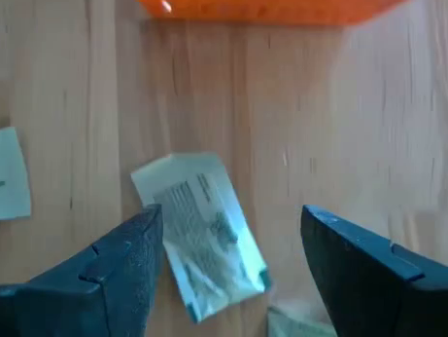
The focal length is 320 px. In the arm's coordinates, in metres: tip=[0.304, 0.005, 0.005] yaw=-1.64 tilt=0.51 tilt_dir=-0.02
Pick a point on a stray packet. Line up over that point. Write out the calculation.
Stray packet: at (219, 268)
Spot straight below the gripper: (234, 217)
Offset right in the image ≈ -0.007 m
Offset up in the image ≈ -0.020 m
Image right, in the arm's axes = (cos(yaw), sin(yaw)) = (cos(-1.64), sin(-1.64)) = (-0.069, -0.998)
Image up, in the arm's axes = (-sin(yaw), cos(yaw)) = (0.998, -0.069)
Move = offset right × image right + offset up × image up = -0.007 × (-0.069, -0.998) + (-0.020) × (0.998, -0.069) = (-0.019, 0.008) m
Target = tip + move = (0.304, 0.005) + (-0.019, 0.008) = (0.285, 0.013) m
Distance to move = √((-0.019)² + 0.008²) = 0.021 m
Lined up before moving (within 0.02 m)? 0.021 ≥ 0.02, so no
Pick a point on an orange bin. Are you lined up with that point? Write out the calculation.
Orange bin: at (280, 5)
Spot straight below the gripper: (234, 217)
Offset right in the image ≈ 0.016 m
Offset up in the image ≈ 0.075 m
Image right, in the arm's axes = (cos(yaw), sin(yaw)) = (cos(-1.64), sin(-1.64)) = (-0.069, -0.998)
Image up, in the arm's axes = (-sin(yaw), cos(yaw)) = (0.998, -0.069)
Move = offset right × image right + offset up × image up = 0.016 × (-0.069, -0.998) + 0.075 × (0.998, -0.069) = (0.074, -0.021) m
Target = tip + move = (0.304, 0.005) + (0.074, -0.021) = (0.378, -0.016) m
Distance to move = √(0.074² + (-0.021)²) = 0.077 m
Lined up (within 0.02 m)? 0.077 ≥ 0.02, so no
